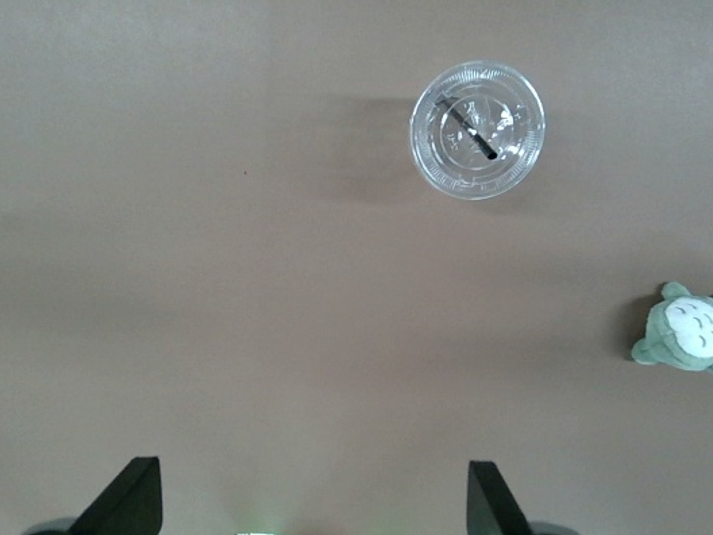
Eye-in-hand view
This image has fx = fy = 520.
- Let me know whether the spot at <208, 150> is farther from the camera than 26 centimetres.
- yes
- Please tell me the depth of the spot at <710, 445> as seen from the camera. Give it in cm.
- That's 61.4 centimetres.
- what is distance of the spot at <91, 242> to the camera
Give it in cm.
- Its depth is about 56.9 centimetres.
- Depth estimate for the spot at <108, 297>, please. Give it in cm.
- I'd say 58.7 centimetres.
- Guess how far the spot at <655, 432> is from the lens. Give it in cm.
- That's 61.2 centimetres.
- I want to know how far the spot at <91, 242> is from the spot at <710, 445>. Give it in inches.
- My estimate is 29.7 inches.
